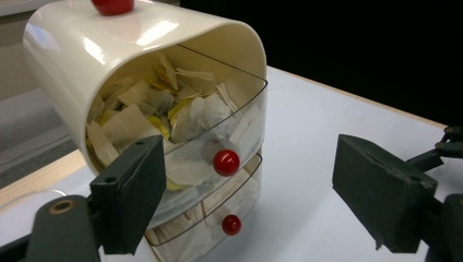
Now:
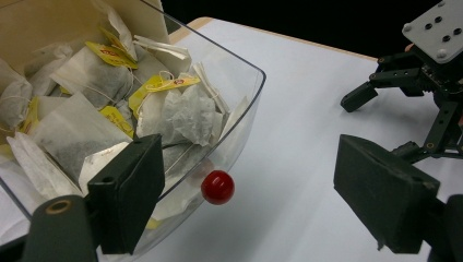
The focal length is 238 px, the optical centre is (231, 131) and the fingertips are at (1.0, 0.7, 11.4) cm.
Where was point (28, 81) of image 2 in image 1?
[104, 101]
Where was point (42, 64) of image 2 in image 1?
[113, 92]
